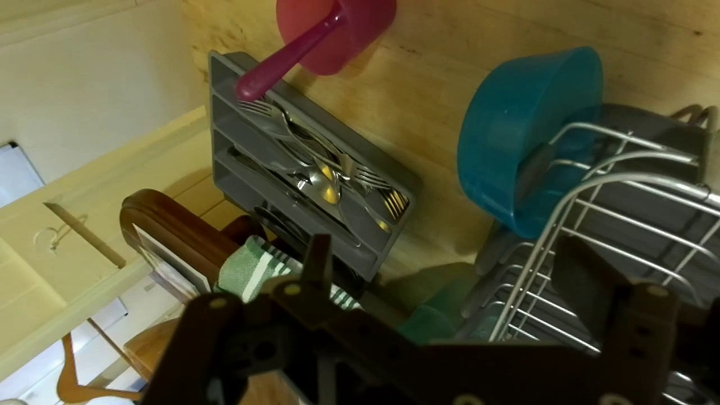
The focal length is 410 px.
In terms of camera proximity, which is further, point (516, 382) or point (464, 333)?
point (464, 333)

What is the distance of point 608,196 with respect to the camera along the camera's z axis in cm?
31.8

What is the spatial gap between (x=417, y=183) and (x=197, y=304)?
37.9cm

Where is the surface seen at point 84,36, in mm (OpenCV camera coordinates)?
(-1121, -672, 1658)

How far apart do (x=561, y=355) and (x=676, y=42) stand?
27.1 cm

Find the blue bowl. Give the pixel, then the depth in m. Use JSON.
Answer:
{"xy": [529, 131], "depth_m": 0.233}

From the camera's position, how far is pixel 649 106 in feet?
0.965

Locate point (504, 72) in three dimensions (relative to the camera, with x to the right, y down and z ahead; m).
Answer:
(0.086, -0.080, 0.250)

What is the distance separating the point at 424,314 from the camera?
0.436 m

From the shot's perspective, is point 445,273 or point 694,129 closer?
point 694,129

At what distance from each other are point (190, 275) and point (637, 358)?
0.666 m

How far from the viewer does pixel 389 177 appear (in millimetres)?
453

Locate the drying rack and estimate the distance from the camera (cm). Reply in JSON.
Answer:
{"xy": [619, 214], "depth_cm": 31.8}

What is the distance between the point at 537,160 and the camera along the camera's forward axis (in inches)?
10.29

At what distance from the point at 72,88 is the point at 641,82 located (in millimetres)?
2008

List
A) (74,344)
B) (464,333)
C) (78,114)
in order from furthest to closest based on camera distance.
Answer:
(78,114) → (74,344) → (464,333)

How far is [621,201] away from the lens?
0.314 m

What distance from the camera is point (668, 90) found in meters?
0.282

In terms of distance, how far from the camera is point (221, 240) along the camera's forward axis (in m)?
0.588
